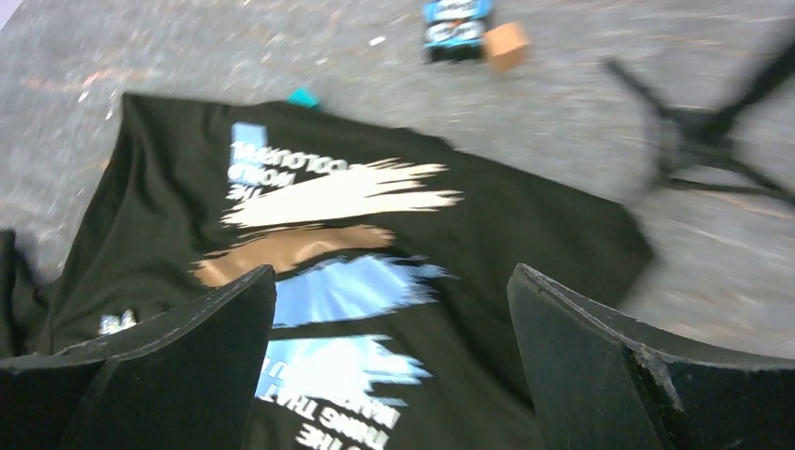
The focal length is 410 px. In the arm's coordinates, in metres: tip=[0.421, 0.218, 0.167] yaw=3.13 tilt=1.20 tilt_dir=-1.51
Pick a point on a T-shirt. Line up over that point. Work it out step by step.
T-shirt: pixel (393, 224)
Spot straight below the gripper: (432, 311)
Gap right in the picture ≈ -0.027 m
Gap up in the picture ≈ 0.066 m
Picture right, in the arm's axes = (cos(yaw), sin(yaw)) = (cos(3.13), sin(3.13)) = (-1.000, 0.012)
Picture up, in the arm's axes = (-sin(yaw), cos(yaw)) = (-0.012, -1.000)
Move = gap right * picture right + gap up * picture up = -0.027 * (-1.000, 0.012) + 0.066 * (-0.012, -1.000) = (0.026, -0.066) m
New position = tip + move = (0.421, 0.218) + (0.026, -0.066) = (0.447, 0.152) m
Distance to move = sqrt(0.026^2 + (-0.066)^2) = 0.071 m
Lined up before moving (within 0.02 m)? 0.071 >= 0.02, so no
